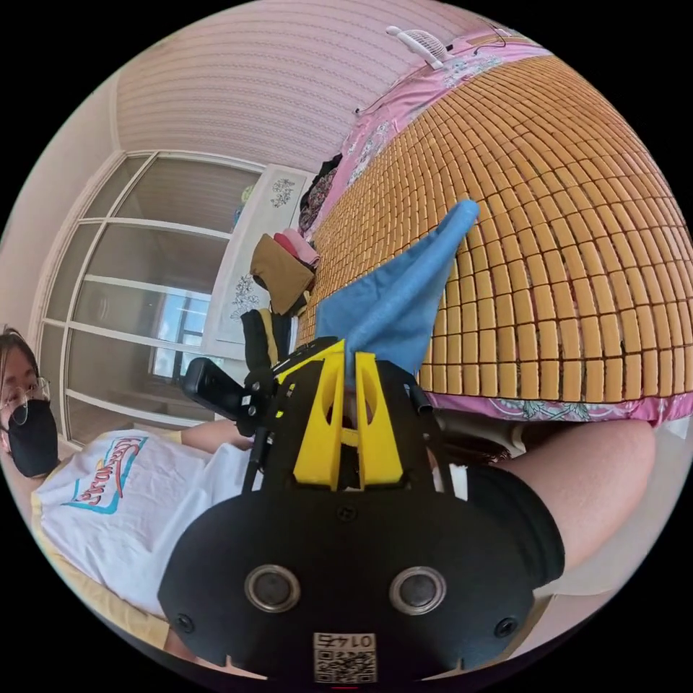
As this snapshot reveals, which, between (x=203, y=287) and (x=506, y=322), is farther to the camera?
(x=203, y=287)

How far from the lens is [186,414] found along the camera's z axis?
1.22 m

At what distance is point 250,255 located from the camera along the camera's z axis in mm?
1285

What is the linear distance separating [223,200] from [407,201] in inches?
70.14

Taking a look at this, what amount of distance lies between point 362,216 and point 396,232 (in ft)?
0.74

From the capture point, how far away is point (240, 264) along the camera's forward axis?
4.145 ft

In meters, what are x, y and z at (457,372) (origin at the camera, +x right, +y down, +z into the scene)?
(0.136, 0.024, 0.226)

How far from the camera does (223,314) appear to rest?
122.8 centimetres

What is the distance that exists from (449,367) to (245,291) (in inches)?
55.28

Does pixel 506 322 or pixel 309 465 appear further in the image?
pixel 506 322

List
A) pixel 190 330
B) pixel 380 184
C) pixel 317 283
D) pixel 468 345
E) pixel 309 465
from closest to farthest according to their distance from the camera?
pixel 309 465
pixel 468 345
pixel 380 184
pixel 317 283
pixel 190 330

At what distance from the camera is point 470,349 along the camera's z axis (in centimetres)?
21.3

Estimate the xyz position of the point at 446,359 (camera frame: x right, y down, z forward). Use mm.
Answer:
(130, 8, 243)

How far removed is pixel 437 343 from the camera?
0.842ft

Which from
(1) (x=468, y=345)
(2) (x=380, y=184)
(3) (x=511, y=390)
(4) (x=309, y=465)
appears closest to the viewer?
(4) (x=309, y=465)

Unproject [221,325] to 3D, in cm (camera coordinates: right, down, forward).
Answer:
(-85.2, -18.8, 122.5)

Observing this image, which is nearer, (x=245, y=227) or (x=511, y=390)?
(x=511, y=390)

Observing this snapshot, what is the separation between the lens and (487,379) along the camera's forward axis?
0.626 ft

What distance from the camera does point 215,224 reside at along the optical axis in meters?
1.25

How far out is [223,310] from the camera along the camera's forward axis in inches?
48.27

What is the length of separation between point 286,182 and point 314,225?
0.84m

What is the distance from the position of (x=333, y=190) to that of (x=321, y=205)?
16.7 centimetres

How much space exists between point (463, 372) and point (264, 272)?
0.89m
